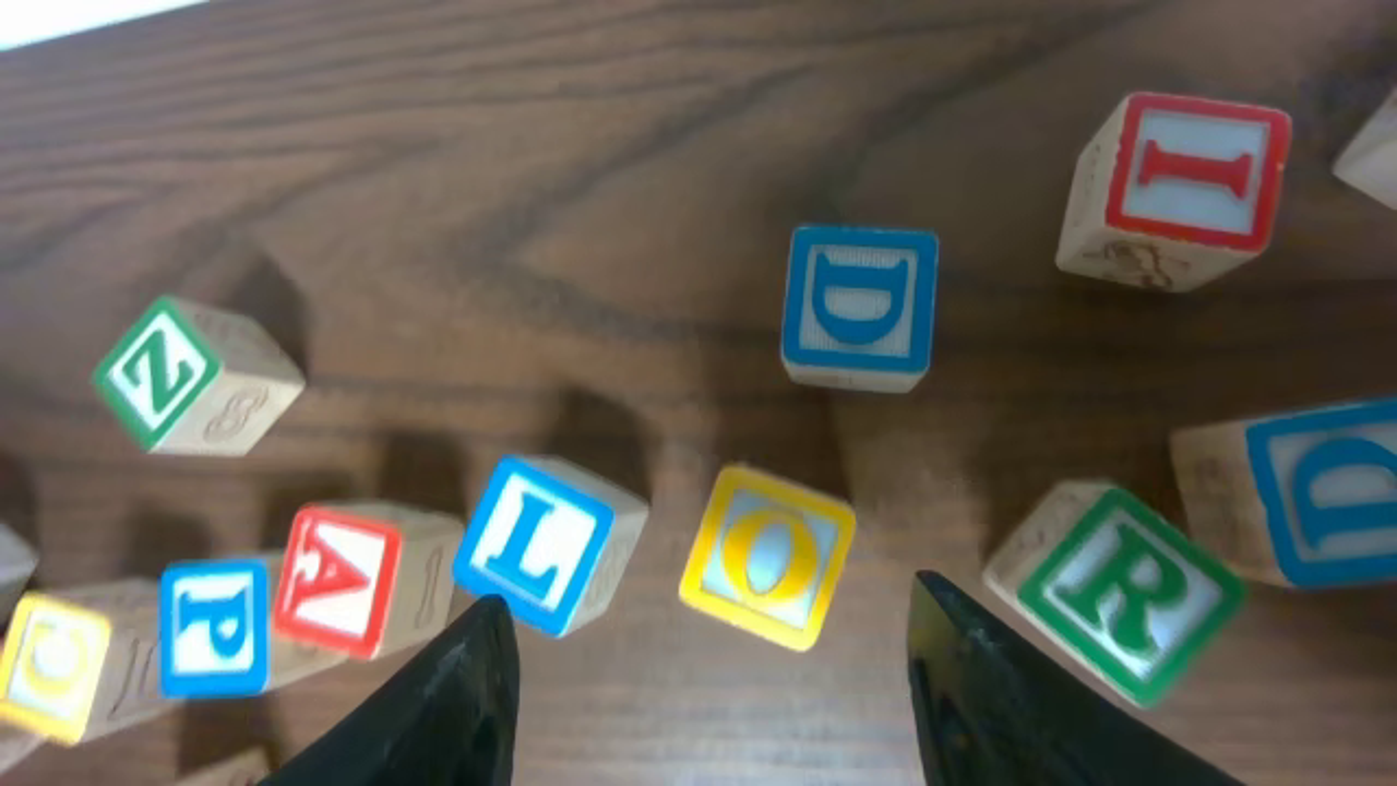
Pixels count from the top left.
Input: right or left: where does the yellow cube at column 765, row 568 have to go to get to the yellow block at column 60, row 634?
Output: left
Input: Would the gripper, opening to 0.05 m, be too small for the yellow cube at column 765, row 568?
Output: no
